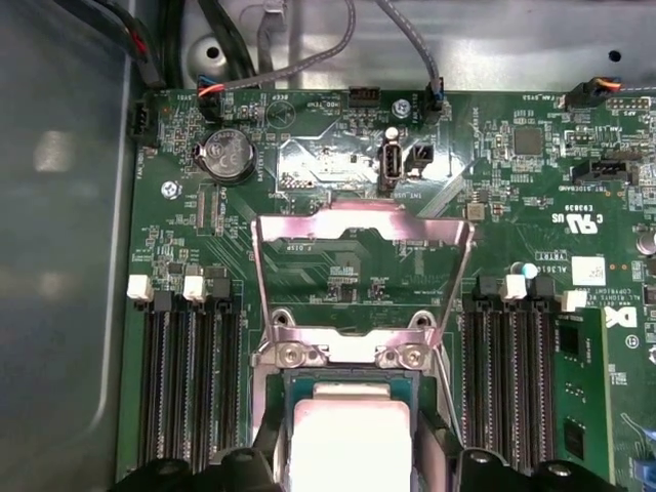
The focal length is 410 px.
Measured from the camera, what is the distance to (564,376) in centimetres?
14.6

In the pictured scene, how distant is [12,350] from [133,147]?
0.092 m

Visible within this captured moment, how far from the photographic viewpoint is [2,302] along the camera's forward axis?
0.346 ft

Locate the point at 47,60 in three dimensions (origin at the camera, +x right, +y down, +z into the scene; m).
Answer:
(-0.085, -0.057, 0.121)

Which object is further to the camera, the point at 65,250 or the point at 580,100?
the point at 580,100

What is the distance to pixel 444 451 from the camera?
0.112 m

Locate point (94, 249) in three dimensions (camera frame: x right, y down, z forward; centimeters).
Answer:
(-8.5, -0.1, 14.6)

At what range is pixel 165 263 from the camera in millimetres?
164

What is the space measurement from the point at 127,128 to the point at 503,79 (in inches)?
6.52

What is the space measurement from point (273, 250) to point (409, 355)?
0.219 feet

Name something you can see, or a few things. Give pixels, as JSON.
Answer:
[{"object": "cpu cover", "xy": [309, 224]}]

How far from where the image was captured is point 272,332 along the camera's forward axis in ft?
0.514

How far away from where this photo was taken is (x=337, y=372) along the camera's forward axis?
0.494 ft

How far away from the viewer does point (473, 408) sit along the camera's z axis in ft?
0.503

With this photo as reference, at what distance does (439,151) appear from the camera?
16.7 centimetres

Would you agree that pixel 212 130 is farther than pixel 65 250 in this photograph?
Yes

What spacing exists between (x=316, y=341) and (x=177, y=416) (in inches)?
2.40
